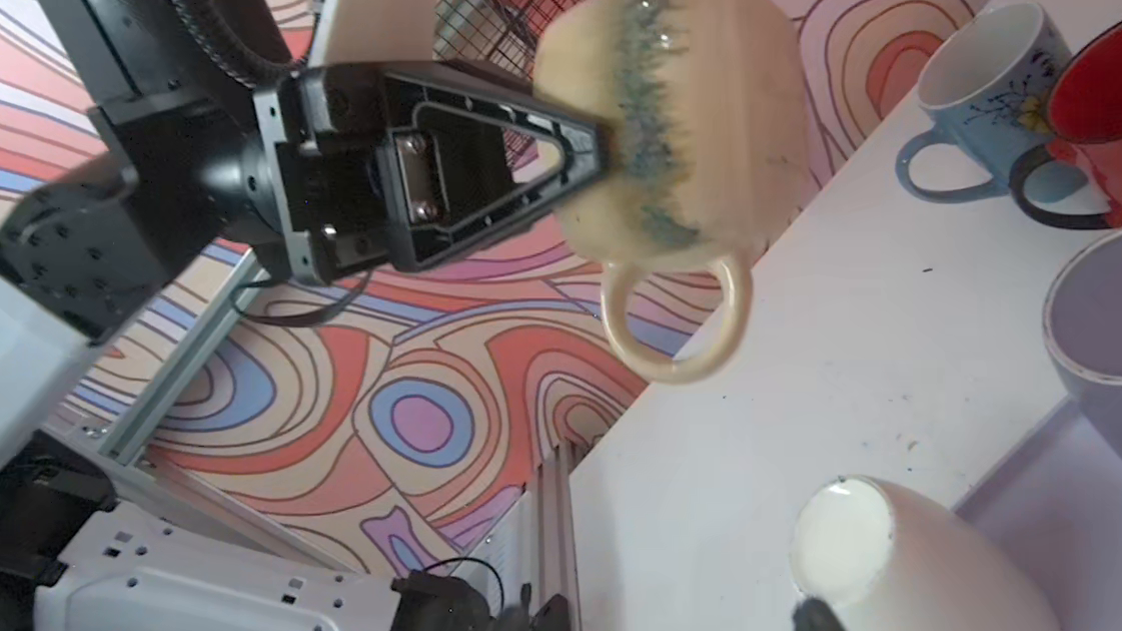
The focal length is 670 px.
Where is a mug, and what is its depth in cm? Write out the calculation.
Pixel: (670, 113)
Opposite edges: (583, 193), (809, 155)
Span in pixels = √((809 − 583)² + (193 − 155)²) = 229 px
Physical span ≈ 7.4 cm
Depth = focal length × physical span / span in pixels = 670 × 7.4 / 229 = 21.7 cm
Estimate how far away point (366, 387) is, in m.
0.74
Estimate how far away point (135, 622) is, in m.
0.40
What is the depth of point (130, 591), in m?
0.40
